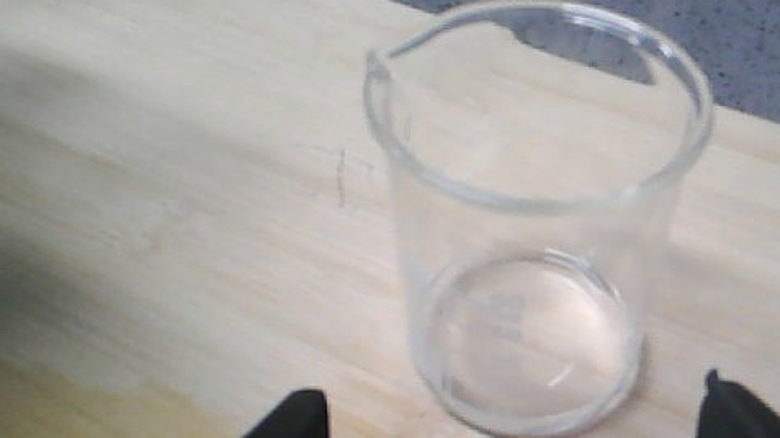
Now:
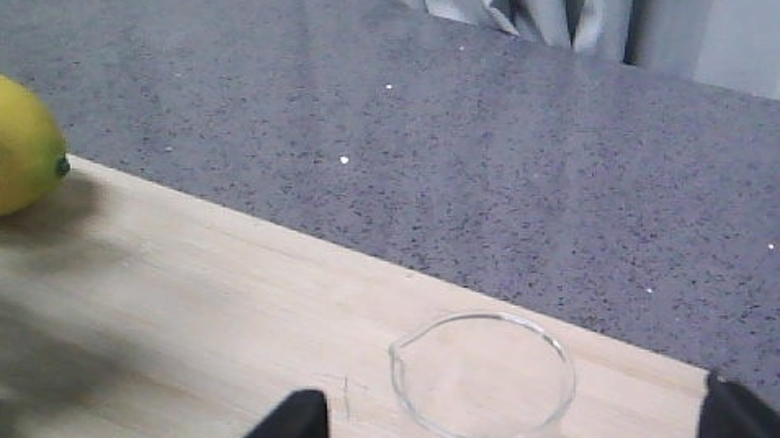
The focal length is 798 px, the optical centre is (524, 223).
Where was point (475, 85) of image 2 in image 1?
out of view
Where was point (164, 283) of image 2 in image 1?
[100, 25]
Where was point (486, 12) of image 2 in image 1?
out of view
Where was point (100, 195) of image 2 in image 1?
out of view
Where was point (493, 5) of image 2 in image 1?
out of view
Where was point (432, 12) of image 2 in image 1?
out of view
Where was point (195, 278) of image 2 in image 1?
[143, 20]
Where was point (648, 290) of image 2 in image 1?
out of view
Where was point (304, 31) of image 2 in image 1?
out of view
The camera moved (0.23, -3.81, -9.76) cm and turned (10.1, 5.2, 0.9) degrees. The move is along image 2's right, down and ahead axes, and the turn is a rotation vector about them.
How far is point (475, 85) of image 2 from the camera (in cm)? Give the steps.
Same point in image 1: out of view, so can't triangulate
Depth by eye ≈ 54.1 cm
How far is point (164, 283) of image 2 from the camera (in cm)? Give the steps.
Same point in image 1: (100, 25)
Lens distortion: small
With the camera's turn undone = (100, 25) rotated by (-10.1, -5.2, -0.9) degrees = (14, 170)
Parallax in x = 14 - 164 = -150 px
Pixels from centre = 14 - 524 = -510 px
Depth = (focal length × move right - pixels from centre × move ahead) / parallax = (798 × 0.23 - (-510) × (-9.76)) / (-150) = (183.54 - 4977.6) / (-150) = -4794.06 / (-150) = 32.0 cm
